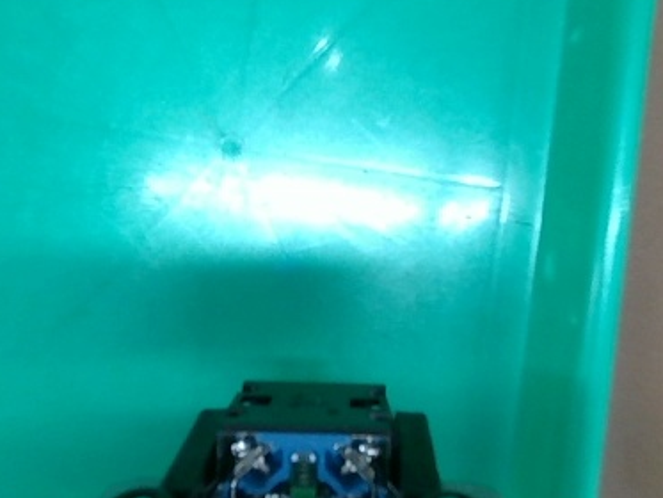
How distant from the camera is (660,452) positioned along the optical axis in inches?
9.20

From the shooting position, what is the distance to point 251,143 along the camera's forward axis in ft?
0.742

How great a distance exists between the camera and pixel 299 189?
0.227 metres

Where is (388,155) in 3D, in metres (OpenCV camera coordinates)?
(0.019, -0.031, 0.228)

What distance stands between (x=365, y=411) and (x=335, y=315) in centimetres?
8.0

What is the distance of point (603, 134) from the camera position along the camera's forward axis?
21.3 cm

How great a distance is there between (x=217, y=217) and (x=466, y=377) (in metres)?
0.098

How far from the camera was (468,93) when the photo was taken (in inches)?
9.02

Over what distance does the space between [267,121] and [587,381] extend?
131 mm

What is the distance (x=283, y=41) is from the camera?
22.6cm

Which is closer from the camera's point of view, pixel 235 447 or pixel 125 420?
pixel 235 447

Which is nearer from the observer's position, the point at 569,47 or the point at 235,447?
the point at 235,447

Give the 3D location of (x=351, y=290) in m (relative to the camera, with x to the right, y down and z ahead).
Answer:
(0.007, 0.013, 0.228)

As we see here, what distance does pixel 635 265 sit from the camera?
9.17 inches

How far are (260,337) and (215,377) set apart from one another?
0.76 inches

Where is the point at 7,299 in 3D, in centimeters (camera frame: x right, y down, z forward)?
(-10.3, 1.6, 22.4)

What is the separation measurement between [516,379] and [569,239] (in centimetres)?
5.0

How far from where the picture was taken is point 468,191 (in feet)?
0.753

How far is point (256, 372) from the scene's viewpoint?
0.746 feet

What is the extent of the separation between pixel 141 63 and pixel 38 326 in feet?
0.297
